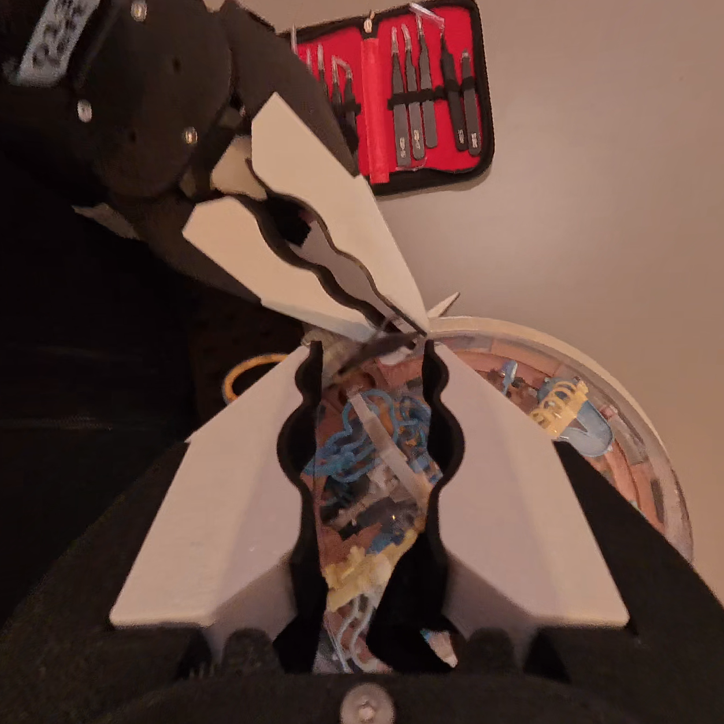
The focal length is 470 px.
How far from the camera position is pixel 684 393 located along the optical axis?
0.320 meters

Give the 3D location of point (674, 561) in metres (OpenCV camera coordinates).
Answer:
(0.048, 0.030, 0.067)

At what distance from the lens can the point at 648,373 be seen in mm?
327

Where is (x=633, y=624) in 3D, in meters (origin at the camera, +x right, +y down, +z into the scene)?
(0.037, 0.035, 0.059)

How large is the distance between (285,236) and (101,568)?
192 mm

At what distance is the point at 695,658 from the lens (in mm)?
55

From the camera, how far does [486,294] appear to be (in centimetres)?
36.2

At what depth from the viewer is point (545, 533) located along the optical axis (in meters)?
0.072

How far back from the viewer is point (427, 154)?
0.389m

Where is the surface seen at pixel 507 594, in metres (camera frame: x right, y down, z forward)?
(0.021, 0.033, 0.063)

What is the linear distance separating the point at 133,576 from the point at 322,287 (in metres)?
0.135

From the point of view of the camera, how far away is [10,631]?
0.197 feet

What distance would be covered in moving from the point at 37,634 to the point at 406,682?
1.88 inches

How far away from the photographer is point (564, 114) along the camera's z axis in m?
0.381

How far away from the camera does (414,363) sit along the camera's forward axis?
0.205 meters
